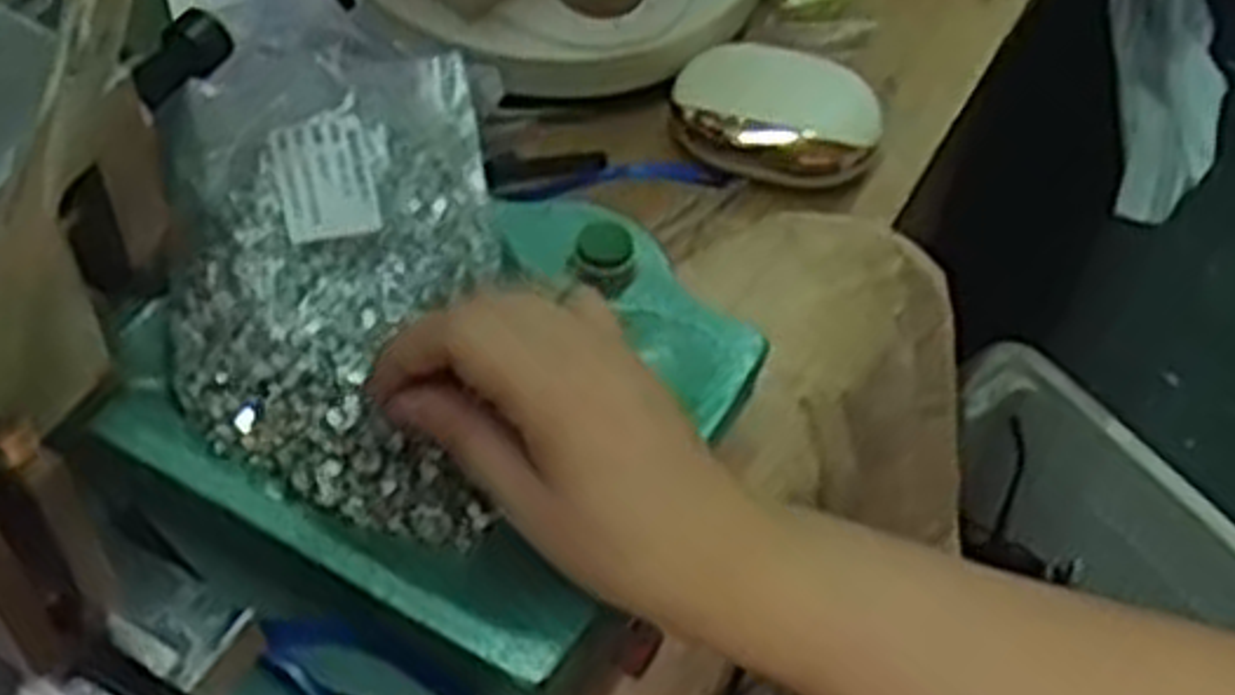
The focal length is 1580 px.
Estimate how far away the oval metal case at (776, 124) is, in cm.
66.2
